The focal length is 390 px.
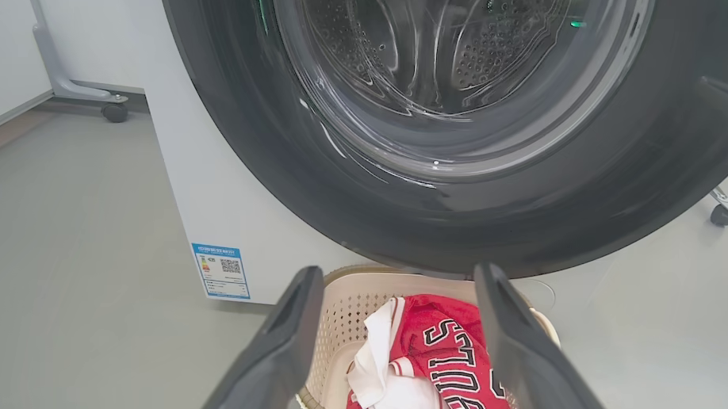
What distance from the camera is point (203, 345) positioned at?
0.525m

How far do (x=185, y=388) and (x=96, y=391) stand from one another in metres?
0.098

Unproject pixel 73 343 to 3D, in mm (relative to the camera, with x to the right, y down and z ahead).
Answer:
(-365, 175, 489)

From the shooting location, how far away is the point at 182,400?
18.12 inches

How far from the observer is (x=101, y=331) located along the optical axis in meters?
0.510

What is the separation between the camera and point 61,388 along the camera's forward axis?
44.4 centimetres

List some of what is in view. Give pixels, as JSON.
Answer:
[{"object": "black castor", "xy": [116, 113]}]

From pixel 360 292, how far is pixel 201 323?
0.788 feet

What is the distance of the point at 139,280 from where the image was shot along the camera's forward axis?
58.7 cm

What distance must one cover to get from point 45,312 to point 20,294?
0.049 metres

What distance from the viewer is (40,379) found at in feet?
1.469

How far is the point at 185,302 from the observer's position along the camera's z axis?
57.4cm

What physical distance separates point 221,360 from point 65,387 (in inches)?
6.76

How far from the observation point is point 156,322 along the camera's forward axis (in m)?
0.537

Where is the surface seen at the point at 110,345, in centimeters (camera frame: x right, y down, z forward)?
(-32.3, 18.2, 49.7)
